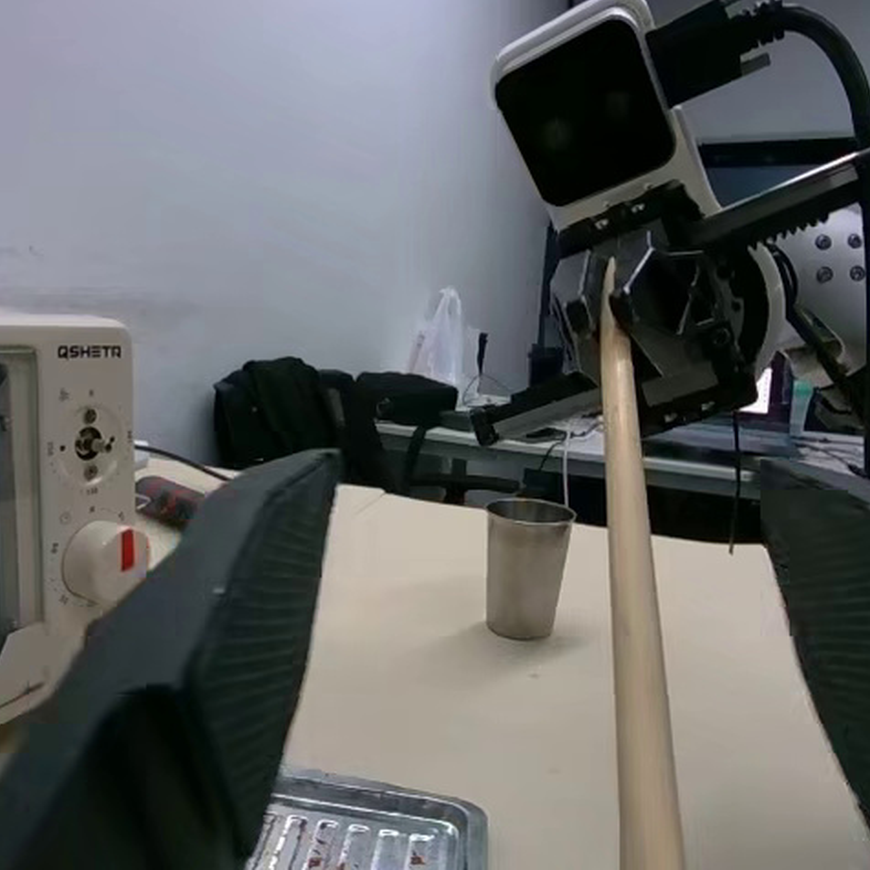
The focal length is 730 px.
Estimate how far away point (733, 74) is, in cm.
19.1
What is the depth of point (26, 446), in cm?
29.6
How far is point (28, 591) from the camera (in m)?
0.309
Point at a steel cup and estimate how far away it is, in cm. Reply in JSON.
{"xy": [527, 563], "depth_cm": 48.0}
